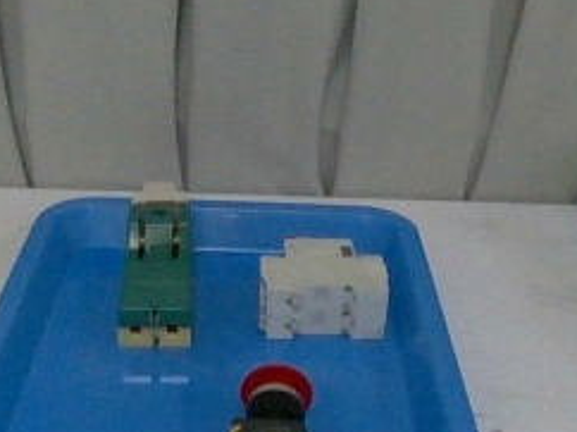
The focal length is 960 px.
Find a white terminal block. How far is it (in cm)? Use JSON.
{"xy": [323, 289], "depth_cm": 57.8}
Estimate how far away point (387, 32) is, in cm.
64.6
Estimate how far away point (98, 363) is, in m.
0.566
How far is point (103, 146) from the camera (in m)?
0.713
